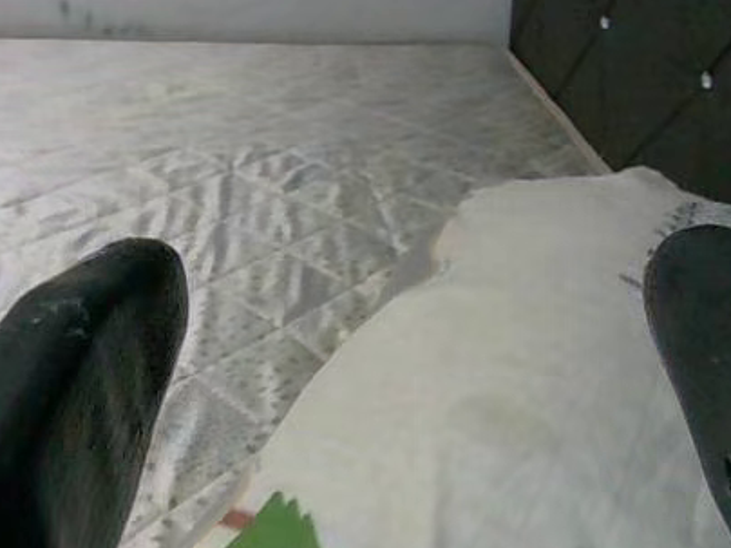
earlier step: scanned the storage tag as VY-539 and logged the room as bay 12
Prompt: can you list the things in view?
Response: a quilted shiny mattress, a whitish cloth-like item, a dark panel with shiny studs, a pale wall, a bit of something green and two black gripper fingers.

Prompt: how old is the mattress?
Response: there's no way to tell its age from the photo.

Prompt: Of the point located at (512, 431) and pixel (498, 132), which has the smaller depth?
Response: the point located at (512, 431)

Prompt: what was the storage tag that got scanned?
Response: it was VY-539

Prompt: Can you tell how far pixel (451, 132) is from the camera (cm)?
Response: 104 centimeters

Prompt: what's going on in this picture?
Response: a gripper with two black fingers is held over a pale cloth-like item lying on a quilted mattress, next to a dark studded panel.

